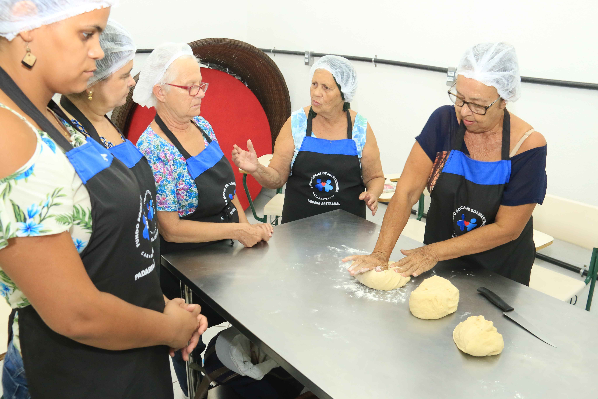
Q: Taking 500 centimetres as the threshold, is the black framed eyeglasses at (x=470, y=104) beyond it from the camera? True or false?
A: False.
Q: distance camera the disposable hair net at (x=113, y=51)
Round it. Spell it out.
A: One hundred sixty-one centimetres.
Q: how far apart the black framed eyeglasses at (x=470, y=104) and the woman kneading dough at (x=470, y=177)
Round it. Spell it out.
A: Twenty-five centimetres.
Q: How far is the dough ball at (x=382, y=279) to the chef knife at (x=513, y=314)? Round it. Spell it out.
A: Thirty-seven centimetres.
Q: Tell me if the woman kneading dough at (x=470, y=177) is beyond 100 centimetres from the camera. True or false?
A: True.
